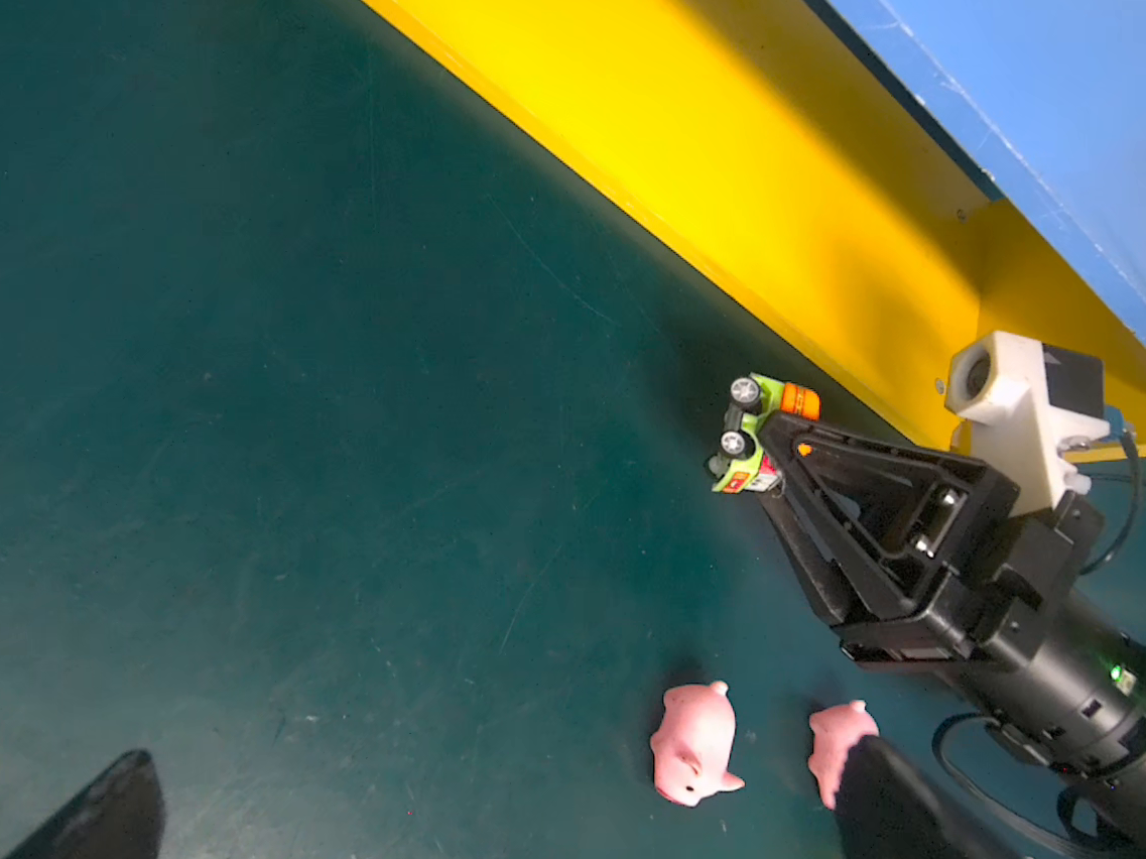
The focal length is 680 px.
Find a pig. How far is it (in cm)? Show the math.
Position in the image: (701, 721)
Edge pixels: (652, 750), (732, 740)
Size in pixels = √((732 - 652)² + (750 - 740)²) = 81 px
Actual size ≈ 3.4 cm
Distance from the camera = focal length · actual size / size in pixels = 680 · 3.4 / 81 = 28.5 cm
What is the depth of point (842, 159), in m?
0.408
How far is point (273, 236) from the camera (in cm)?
25.5
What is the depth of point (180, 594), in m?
0.223
